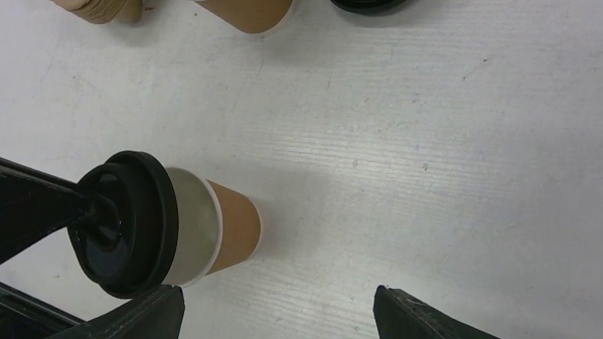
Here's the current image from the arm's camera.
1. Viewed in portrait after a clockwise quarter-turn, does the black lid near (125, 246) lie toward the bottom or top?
top
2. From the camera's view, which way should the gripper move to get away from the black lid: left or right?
right
